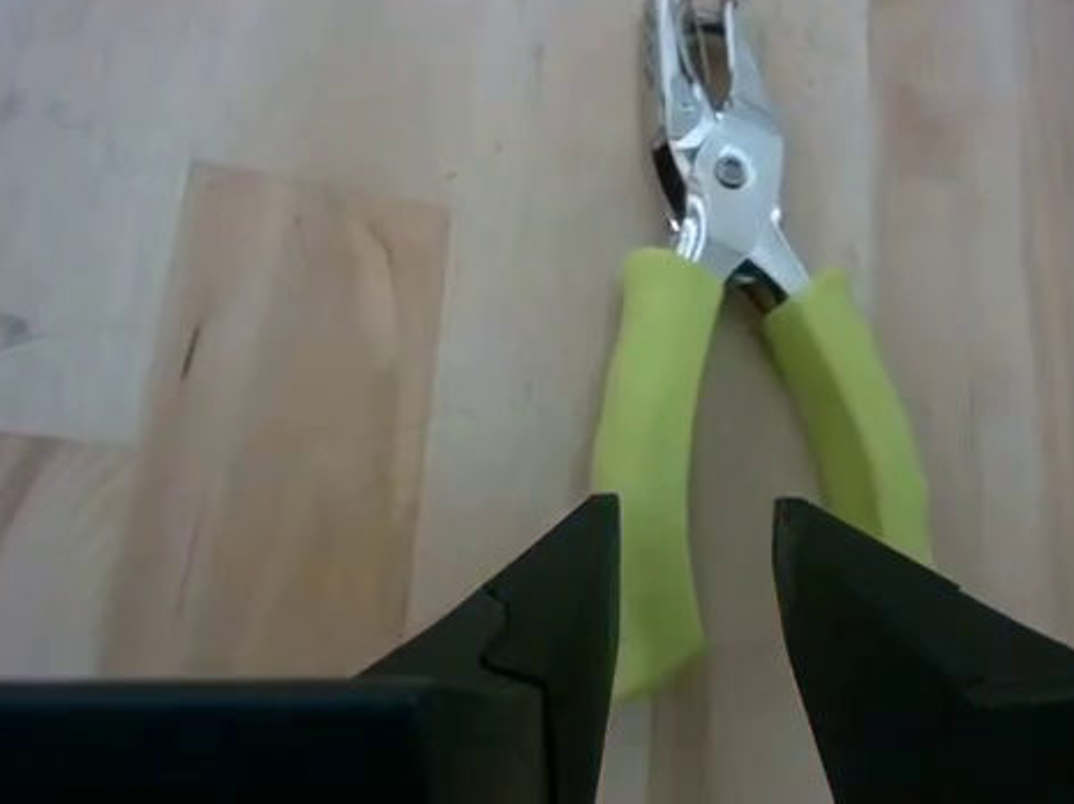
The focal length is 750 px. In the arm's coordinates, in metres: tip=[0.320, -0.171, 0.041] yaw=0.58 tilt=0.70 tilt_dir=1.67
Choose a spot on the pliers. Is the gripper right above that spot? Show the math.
Pliers: pixel (719, 135)
Going straight down, the gripper lands at: (664, 532)
Offset right in the picture ≈ 0.013 m
Offset up in the picture ≈ 0.078 m
Picture right, in the arm's axes = (cos(yaw), sin(yaw)) = (cos(0.58), sin(0.58)) = (0.836, 0.548)
Picture up, in the arm's axes = (-sin(yaw), cos(yaw)) = (-0.548, 0.836)
Move = offset right × picture right + offset up × picture up = 0.013 × (0.836, 0.548) + 0.078 × (-0.548, 0.836) = (-0.032, 0.072) m
Target = tip + move = (0.320, -0.171) + (-0.032, 0.072) = (0.288, -0.099) m
Distance to move = √((-0.032)² + 0.072²) = 0.079 m
Lined up (within 0.02 m)? 0.079 ≥ 0.02, so no
